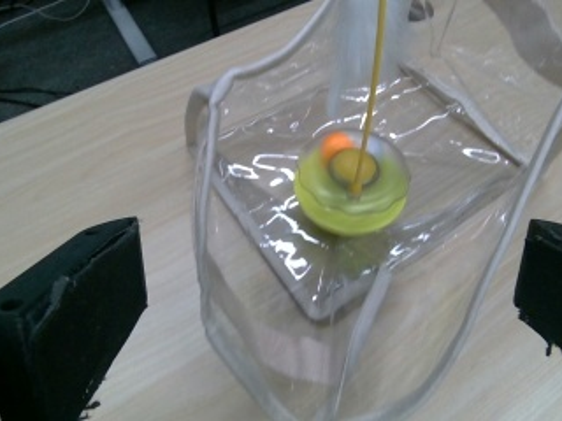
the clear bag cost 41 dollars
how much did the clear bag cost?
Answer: 41 dollars
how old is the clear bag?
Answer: can't tell from the photo
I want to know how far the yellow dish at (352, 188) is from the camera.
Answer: That's 27.4cm.
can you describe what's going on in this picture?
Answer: a clear plastic bag with pale edging sits open on a light wood-look table. inside it is a rounded yellow-green object with an orange spot and a thin yellow stick or cord rising from it. dark gripper fingers show at the left and right edges, and there's a dark floor in the background.
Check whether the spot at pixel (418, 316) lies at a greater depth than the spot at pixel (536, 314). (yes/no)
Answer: yes
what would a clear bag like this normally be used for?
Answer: carrying or storing things
